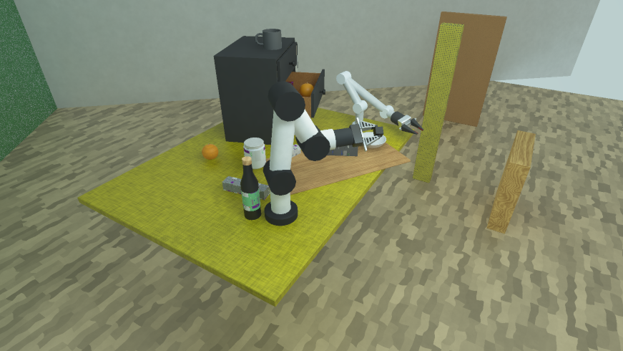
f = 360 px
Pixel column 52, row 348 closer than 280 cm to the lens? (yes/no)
yes

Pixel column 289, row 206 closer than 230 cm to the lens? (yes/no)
yes

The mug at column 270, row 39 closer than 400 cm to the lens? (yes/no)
yes

